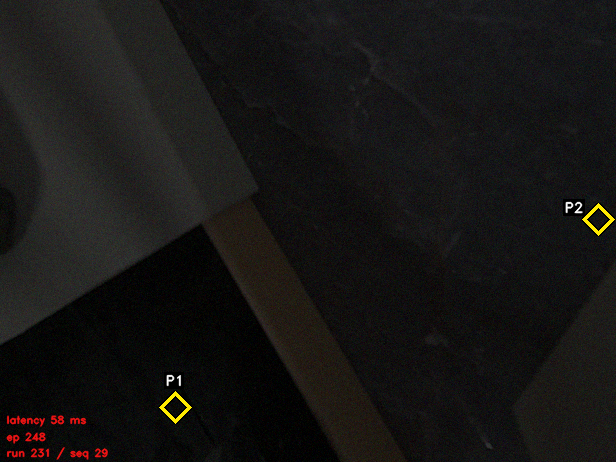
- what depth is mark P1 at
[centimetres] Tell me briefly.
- 11.6 cm.
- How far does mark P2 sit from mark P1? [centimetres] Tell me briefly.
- Close to 8.9 cm.
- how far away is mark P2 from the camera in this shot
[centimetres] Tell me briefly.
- 11.7 cm from the camera.
